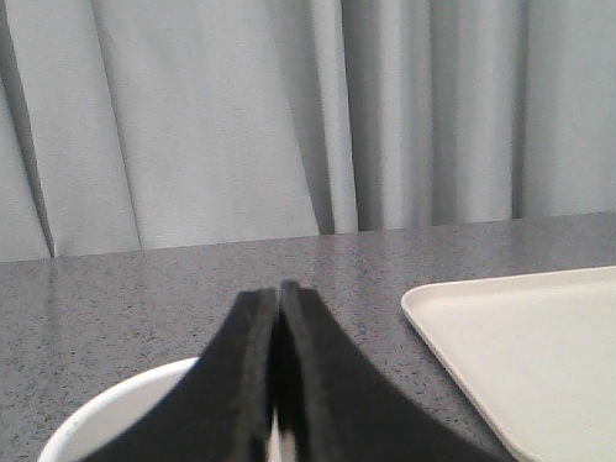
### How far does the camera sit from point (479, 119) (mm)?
Somewhere near 652 mm.

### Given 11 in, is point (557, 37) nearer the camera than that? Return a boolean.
false

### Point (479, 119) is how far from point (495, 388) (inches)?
~15 in

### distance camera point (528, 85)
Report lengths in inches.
Somewhere near 27 in.

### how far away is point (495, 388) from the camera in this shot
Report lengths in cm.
34 cm or so.

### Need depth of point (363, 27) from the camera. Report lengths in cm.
Around 64 cm.

